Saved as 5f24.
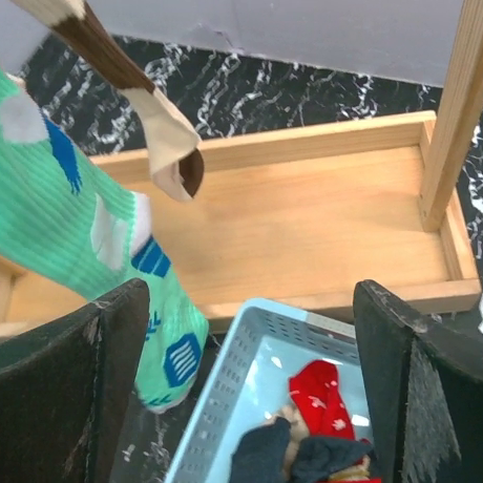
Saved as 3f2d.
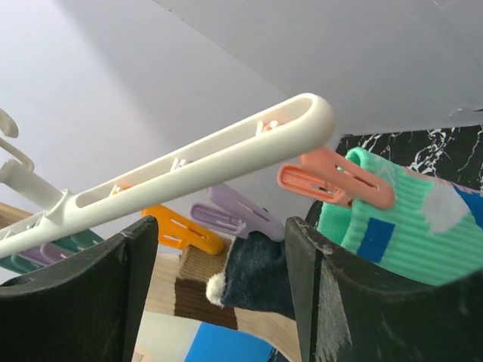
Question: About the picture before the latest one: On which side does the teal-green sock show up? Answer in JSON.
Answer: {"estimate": "left"}

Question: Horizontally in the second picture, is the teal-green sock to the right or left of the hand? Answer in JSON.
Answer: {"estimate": "right"}

